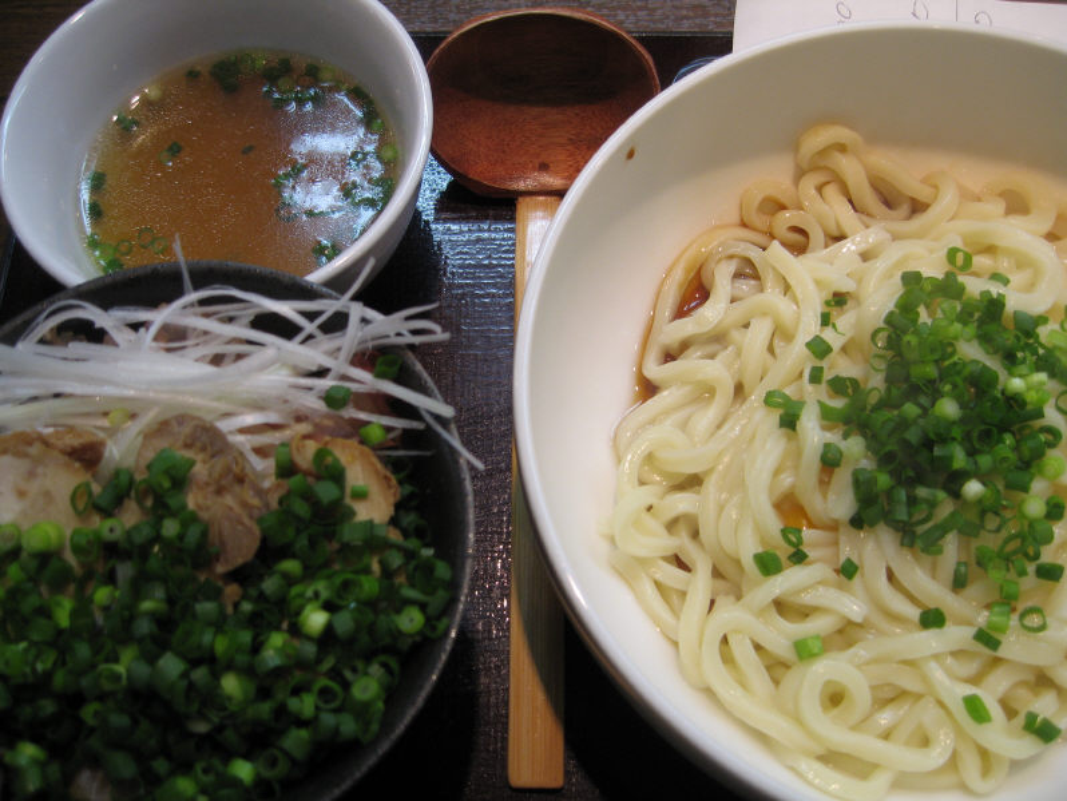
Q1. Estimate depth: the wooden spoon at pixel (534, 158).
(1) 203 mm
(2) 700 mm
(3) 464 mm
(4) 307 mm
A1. 4

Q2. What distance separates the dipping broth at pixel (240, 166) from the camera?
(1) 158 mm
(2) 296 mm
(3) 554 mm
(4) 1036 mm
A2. 2

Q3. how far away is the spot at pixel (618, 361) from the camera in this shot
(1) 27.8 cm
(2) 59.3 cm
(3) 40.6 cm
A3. 1

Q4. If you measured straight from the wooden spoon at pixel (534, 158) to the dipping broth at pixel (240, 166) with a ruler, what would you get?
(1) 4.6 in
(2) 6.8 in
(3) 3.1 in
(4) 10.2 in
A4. 3

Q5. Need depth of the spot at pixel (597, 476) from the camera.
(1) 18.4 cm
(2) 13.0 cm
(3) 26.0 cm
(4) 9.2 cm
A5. 3

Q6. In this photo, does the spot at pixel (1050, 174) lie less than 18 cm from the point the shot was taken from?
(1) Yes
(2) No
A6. 2

